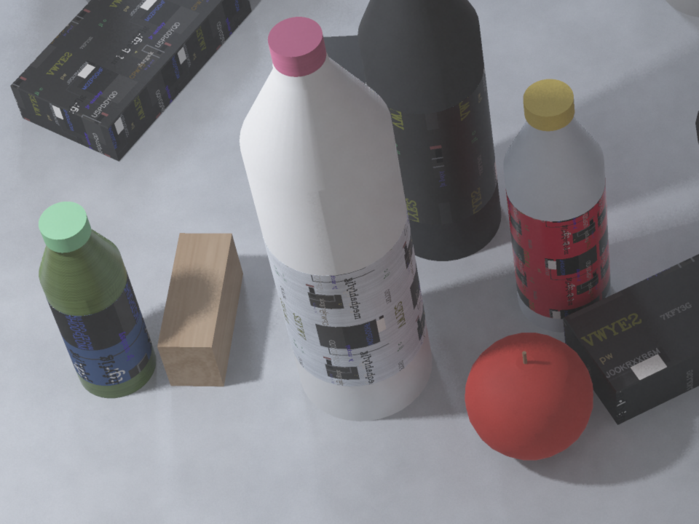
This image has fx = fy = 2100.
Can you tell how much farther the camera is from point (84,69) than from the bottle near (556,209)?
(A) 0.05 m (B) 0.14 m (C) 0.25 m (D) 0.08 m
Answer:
C
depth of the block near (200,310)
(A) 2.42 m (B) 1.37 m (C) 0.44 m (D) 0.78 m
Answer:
B
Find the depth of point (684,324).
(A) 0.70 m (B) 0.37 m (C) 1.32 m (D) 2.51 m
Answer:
C
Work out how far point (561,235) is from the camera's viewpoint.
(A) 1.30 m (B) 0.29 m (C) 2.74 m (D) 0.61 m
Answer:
A
